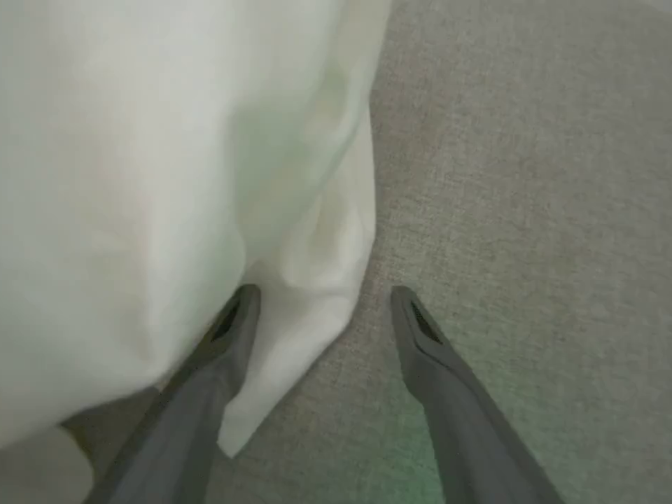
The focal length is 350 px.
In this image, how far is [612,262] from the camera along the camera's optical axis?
12.1cm

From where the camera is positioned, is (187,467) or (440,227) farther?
(440,227)

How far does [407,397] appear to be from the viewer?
0.10 m

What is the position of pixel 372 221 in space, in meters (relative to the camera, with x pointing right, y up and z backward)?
(0.011, 0.010, -0.110)

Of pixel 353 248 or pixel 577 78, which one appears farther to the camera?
pixel 577 78

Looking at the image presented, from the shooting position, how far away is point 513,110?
14.1 cm

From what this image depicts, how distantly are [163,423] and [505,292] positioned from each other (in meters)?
0.10

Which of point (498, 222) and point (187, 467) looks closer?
point (187, 467)

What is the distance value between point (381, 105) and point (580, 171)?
0.263ft

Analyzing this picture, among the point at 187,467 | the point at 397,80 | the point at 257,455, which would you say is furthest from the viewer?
the point at 397,80

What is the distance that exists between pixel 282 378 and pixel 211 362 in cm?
2.5

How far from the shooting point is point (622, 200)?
0.13 m

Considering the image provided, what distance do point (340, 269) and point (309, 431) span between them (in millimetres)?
45

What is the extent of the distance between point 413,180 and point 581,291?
0.07m

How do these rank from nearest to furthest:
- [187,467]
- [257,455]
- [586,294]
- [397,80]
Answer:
[187,467], [257,455], [586,294], [397,80]

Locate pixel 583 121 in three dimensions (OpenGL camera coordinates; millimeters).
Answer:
(102, 54, -144)

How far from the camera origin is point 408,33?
6.00 inches

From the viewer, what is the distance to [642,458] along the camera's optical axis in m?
0.10

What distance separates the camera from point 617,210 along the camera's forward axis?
0.422 feet

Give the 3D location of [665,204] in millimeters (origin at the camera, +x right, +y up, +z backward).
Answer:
(127, 19, -133)

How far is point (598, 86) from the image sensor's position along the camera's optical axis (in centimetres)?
15.4

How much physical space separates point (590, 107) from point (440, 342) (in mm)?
134

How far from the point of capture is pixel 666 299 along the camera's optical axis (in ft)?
0.39
